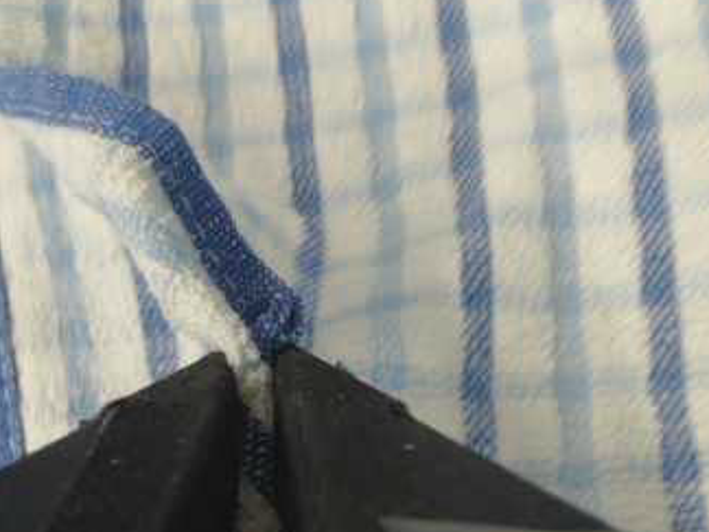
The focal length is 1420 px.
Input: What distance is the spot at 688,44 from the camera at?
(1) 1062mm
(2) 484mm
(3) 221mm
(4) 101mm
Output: 3
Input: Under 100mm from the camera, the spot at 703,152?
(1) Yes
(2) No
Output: 2
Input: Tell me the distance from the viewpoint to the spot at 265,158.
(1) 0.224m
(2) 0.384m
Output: 1
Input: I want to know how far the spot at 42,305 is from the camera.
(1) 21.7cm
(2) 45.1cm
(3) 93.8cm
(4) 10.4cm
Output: 1
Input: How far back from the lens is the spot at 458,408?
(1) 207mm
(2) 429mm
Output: 1
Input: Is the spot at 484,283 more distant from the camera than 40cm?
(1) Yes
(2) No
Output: 2
